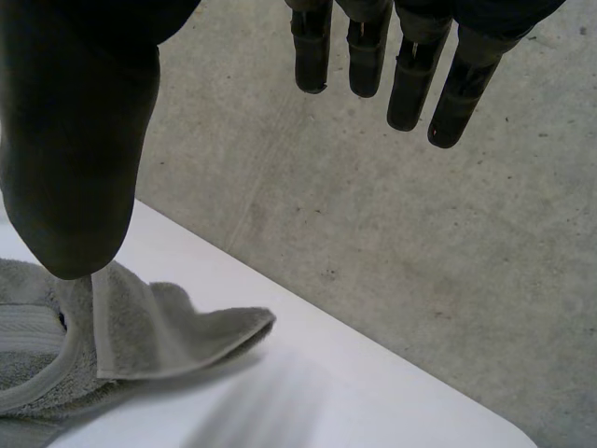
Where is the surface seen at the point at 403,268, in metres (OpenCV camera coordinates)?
(0.194, 0.085, 0.658)

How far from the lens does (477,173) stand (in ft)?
1.963

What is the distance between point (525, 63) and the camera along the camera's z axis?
1.818 ft

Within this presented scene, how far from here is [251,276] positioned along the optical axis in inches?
27.79

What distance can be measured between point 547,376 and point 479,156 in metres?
0.388

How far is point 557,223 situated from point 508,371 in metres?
0.265

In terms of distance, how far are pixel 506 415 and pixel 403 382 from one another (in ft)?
0.681

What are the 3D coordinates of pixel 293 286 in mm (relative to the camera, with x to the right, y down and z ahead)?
(-4, 128, 725)

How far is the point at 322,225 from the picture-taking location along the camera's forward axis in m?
0.692

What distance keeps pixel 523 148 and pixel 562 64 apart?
0.129 m

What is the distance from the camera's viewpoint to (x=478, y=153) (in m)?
0.593

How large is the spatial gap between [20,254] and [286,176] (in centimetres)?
42.7

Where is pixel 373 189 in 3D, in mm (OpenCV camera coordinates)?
(139, -55, 654)

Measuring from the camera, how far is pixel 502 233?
0.602 meters

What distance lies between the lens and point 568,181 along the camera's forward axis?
562 mm

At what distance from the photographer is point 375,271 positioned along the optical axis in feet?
2.211

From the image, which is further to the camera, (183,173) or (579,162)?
(183,173)

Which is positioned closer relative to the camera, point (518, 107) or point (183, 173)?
point (518, 107)

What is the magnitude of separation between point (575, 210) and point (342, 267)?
382mm

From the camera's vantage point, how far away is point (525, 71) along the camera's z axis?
556 mm
